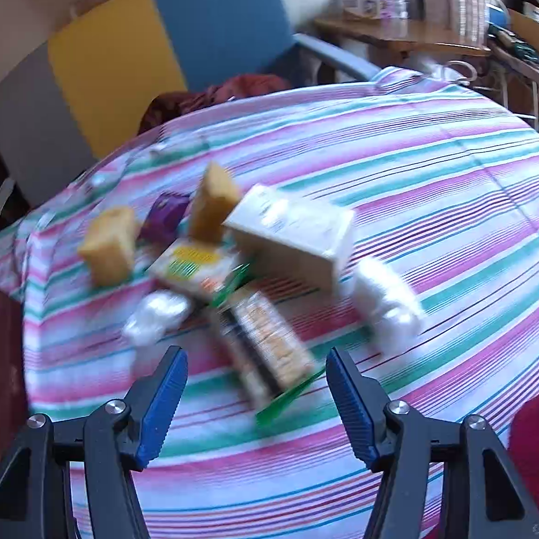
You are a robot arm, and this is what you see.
Keeping the cracker pack where it is, which way must the purple packet be moved to reach it, right or left? -> right
Where is the purple packet vertically in the frame compared to the cracker pack, up or down? -> up
For moving the white box at (295, 238) to the cracker pack, state the direction in the image: up or down. -> down
From the camera's point of view, does the purple packet need to move closer or farther to get to the cracker pack? -> closer
In terms of the image's left and right, which way does the white box at (295, 238) go to reach the purple packet? -> left
